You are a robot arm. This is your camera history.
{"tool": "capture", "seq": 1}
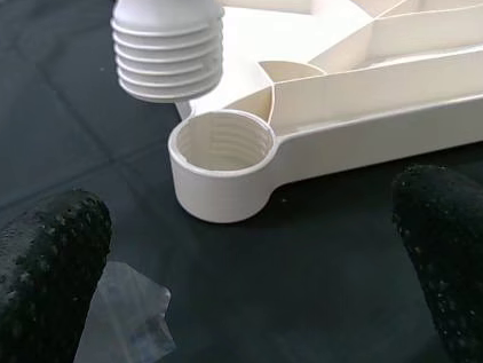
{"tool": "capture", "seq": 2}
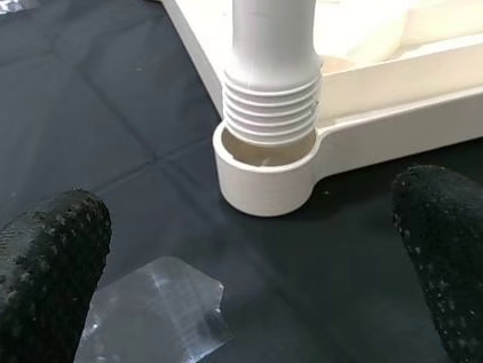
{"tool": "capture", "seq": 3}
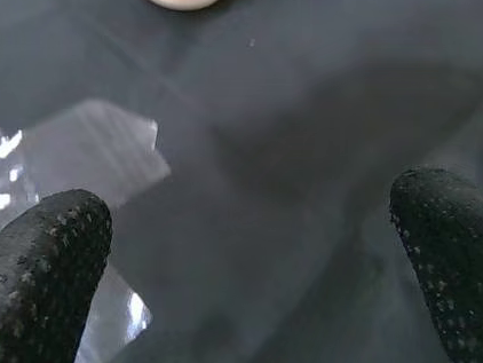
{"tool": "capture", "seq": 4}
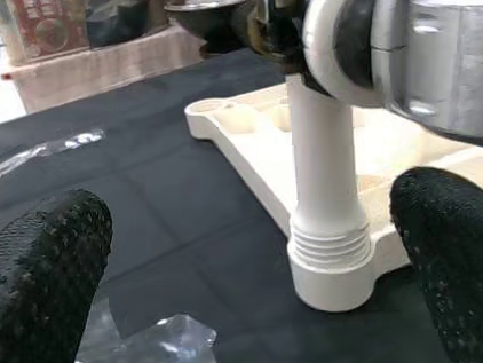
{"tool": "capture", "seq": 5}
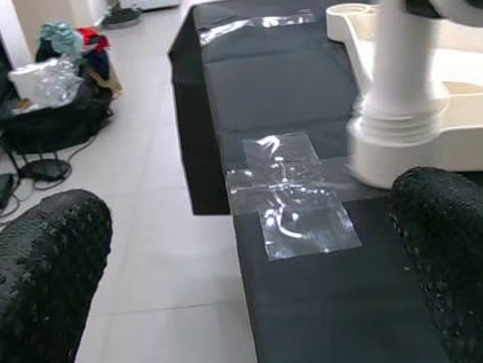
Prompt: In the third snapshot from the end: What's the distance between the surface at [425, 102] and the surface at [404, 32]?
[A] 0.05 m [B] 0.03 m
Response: [A] 0.05 m

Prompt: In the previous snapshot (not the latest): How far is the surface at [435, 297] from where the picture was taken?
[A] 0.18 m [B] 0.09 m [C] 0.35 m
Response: [B] 0.09 m

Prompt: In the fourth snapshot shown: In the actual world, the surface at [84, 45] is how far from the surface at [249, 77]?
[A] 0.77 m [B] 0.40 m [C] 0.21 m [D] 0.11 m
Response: [A] 0.77 m

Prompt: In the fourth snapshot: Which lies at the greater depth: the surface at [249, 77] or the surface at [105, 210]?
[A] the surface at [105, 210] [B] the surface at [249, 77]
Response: [B] the surface at [249, 77]

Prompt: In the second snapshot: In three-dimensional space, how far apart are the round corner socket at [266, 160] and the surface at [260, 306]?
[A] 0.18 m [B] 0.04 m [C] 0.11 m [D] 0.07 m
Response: [D] 0.07 m

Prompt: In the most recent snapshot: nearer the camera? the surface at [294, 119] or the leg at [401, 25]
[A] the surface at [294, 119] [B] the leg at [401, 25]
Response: [B] the leg at [401, 25]

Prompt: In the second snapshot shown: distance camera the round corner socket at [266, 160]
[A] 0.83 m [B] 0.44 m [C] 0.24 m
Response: [C] 0.24 m

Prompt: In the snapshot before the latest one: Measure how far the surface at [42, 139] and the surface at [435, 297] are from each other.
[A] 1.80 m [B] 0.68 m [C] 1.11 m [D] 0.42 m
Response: [B] 0.68 m

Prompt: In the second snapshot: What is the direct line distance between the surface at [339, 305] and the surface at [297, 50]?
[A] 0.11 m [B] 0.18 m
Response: [A] 0.11 m

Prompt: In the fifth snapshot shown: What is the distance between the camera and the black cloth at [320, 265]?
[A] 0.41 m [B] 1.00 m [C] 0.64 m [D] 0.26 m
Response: [D] 0.26 m

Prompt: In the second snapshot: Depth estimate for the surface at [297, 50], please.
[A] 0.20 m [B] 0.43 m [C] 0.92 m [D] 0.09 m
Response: [A] 0.20 m

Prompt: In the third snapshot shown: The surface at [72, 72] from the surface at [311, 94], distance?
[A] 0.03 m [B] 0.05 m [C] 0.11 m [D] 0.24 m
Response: [C] 0.11 m

